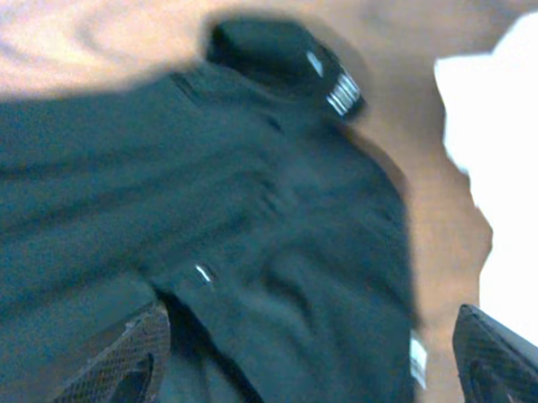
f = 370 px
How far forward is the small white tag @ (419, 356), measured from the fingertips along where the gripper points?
Around 4.6in forward.

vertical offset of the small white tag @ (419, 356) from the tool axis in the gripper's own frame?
The gripper should go 5.5in down.

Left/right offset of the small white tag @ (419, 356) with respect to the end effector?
Best guess: 3.1in right.

